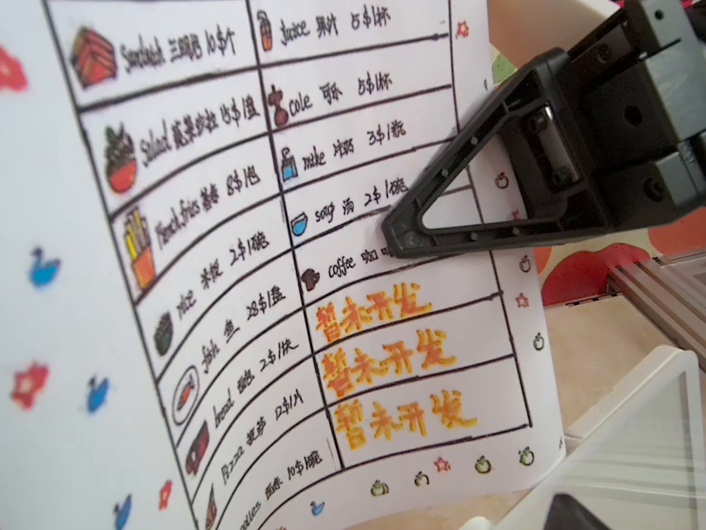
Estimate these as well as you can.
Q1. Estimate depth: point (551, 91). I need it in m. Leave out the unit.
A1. 0.167

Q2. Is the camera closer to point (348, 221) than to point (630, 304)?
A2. Yes.

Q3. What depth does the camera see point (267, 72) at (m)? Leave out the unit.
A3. 0.136

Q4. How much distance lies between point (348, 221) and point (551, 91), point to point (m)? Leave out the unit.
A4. 0.086

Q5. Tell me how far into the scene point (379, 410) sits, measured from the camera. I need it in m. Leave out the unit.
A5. 0.184

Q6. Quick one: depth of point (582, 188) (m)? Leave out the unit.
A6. 0.164

